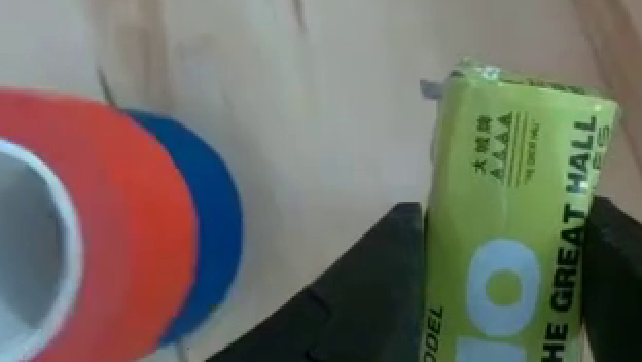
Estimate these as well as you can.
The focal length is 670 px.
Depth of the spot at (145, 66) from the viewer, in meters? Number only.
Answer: 0.184
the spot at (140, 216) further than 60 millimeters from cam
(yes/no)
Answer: Yes
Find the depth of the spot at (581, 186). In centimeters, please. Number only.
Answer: 9.9
